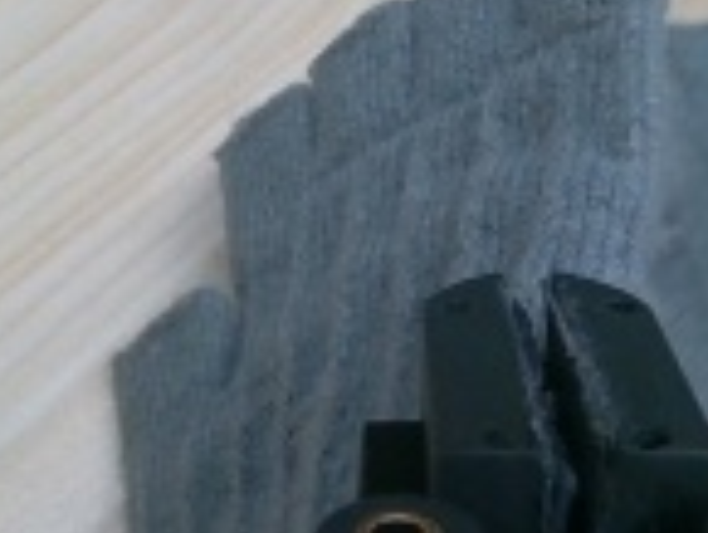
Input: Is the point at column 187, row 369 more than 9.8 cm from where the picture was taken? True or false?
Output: true
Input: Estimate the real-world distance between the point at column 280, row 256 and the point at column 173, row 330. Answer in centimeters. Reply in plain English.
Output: Going straight from the point at column 280, row 256 to the point at column 173, row 330 covers 2.4 cm.
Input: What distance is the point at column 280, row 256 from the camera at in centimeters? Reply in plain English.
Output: The estimated depth of the point at column 280, row 256 from the camera is 18.9 cm.
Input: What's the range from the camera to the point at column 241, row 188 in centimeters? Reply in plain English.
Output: From the viewpoint of this photo, the point at column 241, row 188 is 20.7 cm away.
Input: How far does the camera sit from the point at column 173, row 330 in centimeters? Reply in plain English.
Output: The point at column 173, row 330 is at a depth of 19.2 cm.
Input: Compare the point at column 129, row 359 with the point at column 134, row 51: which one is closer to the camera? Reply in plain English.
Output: Out of the point at column 129, row 359 and the point at column 134, row 51, closest to the camera is the point at column 129, row 359.
